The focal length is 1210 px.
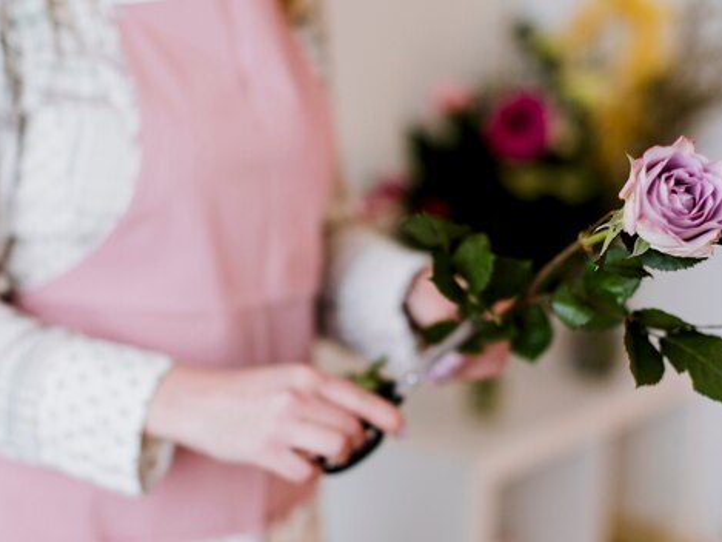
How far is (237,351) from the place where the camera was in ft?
3.11

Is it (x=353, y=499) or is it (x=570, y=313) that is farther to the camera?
(x=353, y=499)

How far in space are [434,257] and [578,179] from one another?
1.14 meters

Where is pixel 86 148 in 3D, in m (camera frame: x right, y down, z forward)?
(-0.19, -0.09, 0.85)

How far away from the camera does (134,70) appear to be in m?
0.87

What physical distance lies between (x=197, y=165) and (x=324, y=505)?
1011 mm

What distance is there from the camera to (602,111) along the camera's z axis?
2026mm

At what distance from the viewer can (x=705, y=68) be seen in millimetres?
2085

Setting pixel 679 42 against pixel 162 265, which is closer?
pixel 162 265

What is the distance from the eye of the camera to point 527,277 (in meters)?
0.80

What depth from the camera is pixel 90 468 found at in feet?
2.66

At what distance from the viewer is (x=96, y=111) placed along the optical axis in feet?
2.82

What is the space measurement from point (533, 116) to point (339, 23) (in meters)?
0.33

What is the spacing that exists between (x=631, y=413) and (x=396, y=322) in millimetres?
1132

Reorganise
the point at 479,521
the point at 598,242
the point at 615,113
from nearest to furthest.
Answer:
the point at 598,242 → the point at 479,521 → the point at 615,113

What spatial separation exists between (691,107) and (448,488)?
2.72 feet

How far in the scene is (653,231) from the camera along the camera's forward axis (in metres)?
0.54

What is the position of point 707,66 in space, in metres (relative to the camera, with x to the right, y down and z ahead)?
(0.59, -0.35, 2.09)

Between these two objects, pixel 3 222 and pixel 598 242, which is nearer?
pixel 598 242

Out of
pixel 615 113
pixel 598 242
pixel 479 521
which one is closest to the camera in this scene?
pixel 598 242

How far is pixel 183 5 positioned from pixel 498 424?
101cm

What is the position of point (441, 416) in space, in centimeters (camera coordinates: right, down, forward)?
(12, 22, 180)

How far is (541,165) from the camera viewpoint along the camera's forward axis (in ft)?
6.20
